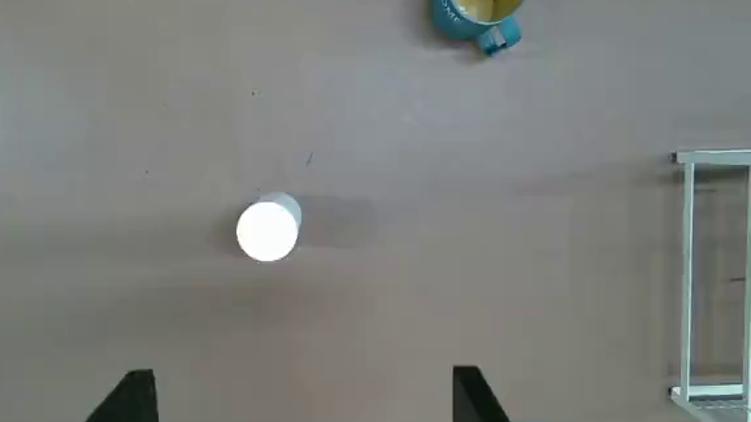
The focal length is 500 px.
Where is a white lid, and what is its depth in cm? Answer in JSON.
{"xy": [267, 227], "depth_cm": 47.8}
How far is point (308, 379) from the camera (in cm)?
61.2
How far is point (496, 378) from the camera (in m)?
0.615
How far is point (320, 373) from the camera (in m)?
0.612
